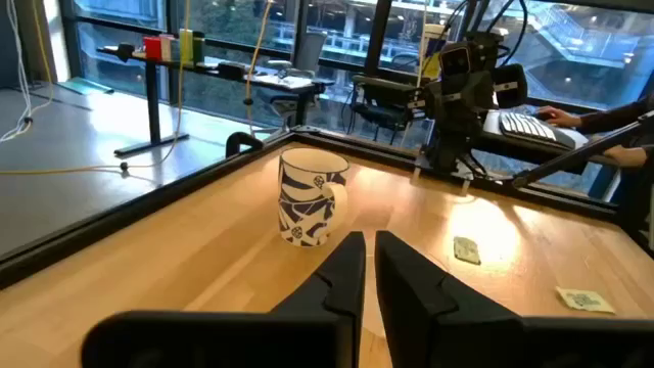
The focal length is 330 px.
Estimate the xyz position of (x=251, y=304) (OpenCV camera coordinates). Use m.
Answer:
(-0.074, 0.111, 0.314)

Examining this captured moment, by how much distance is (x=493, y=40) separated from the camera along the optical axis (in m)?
0.557

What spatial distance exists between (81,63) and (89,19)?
513 mm

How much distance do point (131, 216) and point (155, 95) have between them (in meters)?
2.200

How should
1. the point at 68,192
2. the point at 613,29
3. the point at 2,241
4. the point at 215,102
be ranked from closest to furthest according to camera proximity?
the point at 2,241
the point at 68,192
the point at 613,29
the point at 215,102

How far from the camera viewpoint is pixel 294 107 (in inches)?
87.34

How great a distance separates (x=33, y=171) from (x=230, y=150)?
202.7 centimetres

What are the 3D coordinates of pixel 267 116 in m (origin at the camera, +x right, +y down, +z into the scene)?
(-0.567, -0.649, 2.996)

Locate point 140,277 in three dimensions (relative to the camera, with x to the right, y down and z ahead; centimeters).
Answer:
(-18.5, 8.8, 32.1)

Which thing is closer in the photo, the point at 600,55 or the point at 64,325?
the point at 64,325

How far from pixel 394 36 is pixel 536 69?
119.8 centimetres

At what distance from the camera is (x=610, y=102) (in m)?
2.626

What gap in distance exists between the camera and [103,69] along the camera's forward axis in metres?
3.563

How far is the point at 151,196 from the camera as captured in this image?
0.438 metres

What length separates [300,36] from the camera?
8.954ft

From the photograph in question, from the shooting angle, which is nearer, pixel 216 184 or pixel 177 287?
pixel 177 287

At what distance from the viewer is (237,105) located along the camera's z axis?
10.702ft

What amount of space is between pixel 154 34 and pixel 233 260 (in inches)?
145.36

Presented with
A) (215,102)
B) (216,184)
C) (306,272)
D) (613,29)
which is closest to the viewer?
(306,272)

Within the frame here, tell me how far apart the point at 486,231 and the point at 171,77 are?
3393 millimetres

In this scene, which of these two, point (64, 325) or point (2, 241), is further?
point (2, 241)

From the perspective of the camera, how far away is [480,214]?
60.5 cm

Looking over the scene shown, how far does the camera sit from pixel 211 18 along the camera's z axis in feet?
10.074
